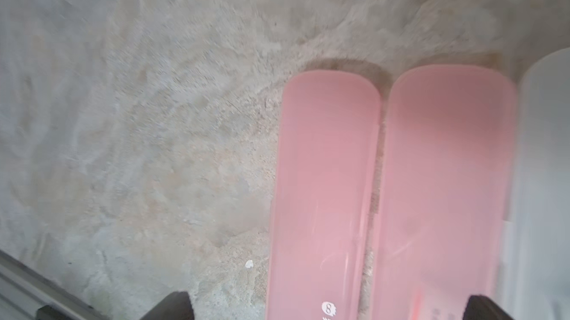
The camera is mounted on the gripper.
From this vantage point, how far off is the pink pencil case at 331,103 in millimeters? It's roughly 224 millimetres from the lens.
The gripper should point straight at the pink pencil case at 331,103. How far must it move in each in-plane direction in millimeters? 3 millimetres right and 14 millimetres up, roughly.
